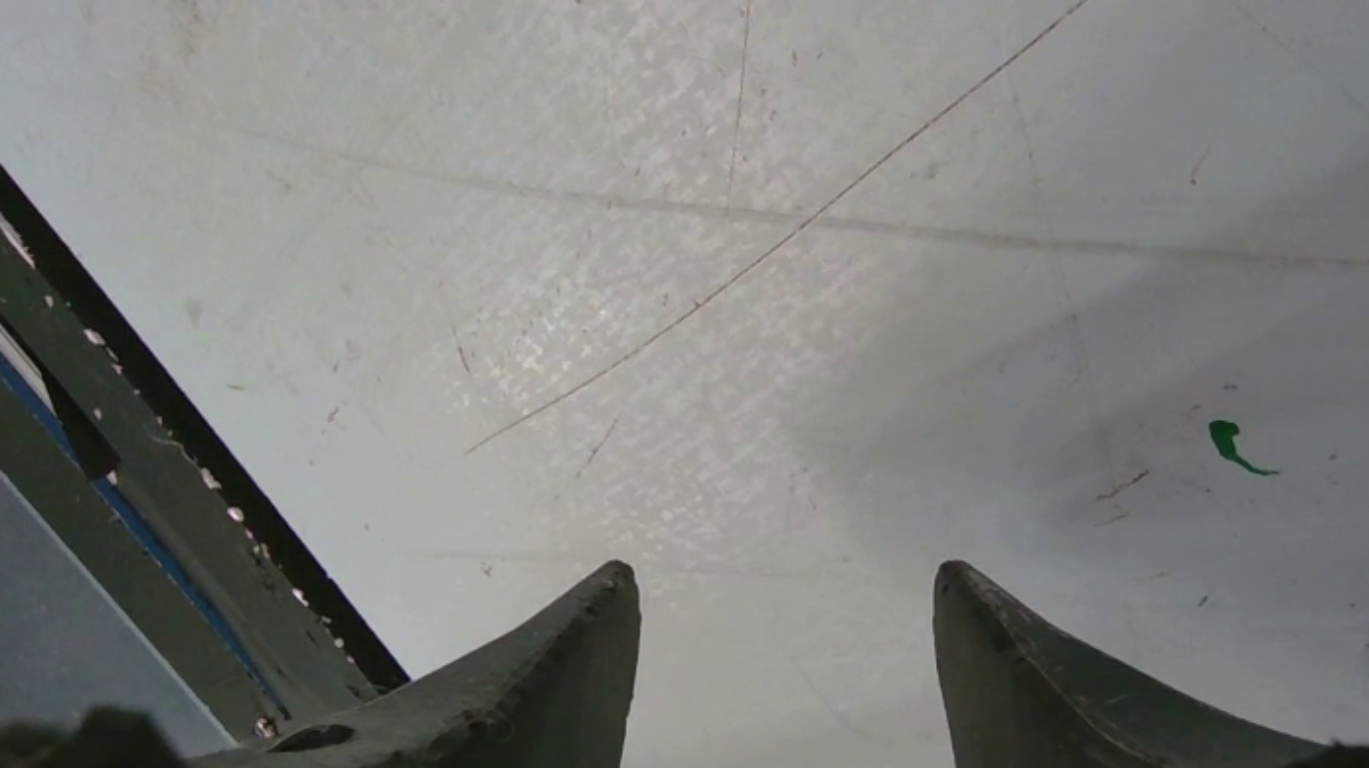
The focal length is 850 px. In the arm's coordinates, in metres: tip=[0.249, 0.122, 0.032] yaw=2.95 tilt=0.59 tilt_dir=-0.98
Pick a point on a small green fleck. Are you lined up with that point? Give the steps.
Small green fleck: at (1223, 433)
Spot straight below the gripper: (842, 504)
Error right in the image ≈ 0.065 m
Error up in the image ≈ 0.028 m
Image right, in the arm's axes = (cos(yaw), sin(yaw)) = (cos(2.95), sin(2.95)) = (-0.982, 0.190)
Image up, in the arm's axes = (-sin(yaw), cos(yaw)) = (-0.190, -0.982)
Move = error right × image right + error up × image up = 0.065 × (-0.982, 0.190) + 0.028 × (-0.190, -0.982) = (-0.069, -0.015) m
New position = tip + move = (0.249, 0.122) + (-0.069, -0.015) = (0.180, 0.107) m
Length of the move = √((-0.069)² + (-0.015)²) = 0.071 m
Lined up (within 0.02 m)? 0.071 ≥ 0.02, so no
